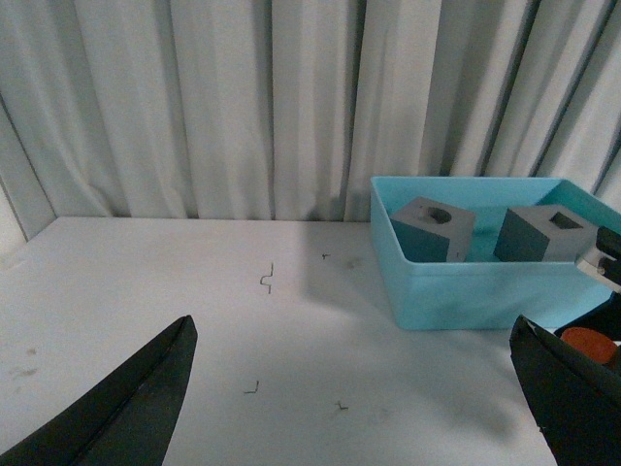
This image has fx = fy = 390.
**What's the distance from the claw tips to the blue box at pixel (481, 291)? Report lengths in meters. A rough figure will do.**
0.37 m

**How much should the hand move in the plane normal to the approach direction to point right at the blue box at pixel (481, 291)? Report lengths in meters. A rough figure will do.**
right: 0.18 m / down: 0.19 m

